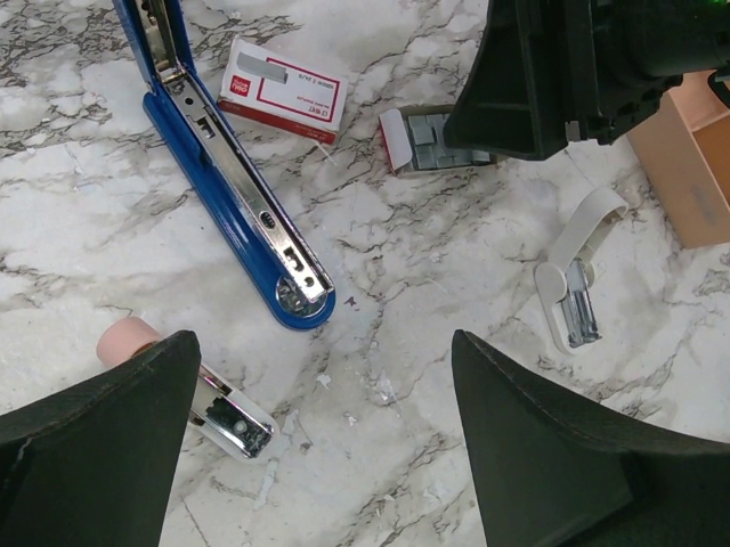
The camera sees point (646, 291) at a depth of 36.3 centimetres.
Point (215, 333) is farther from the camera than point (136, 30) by 4.6 centimetres.
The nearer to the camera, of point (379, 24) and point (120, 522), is point (120, 522).
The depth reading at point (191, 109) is 24.1 centimetres.
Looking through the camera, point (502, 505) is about 10.3 centimetres away.
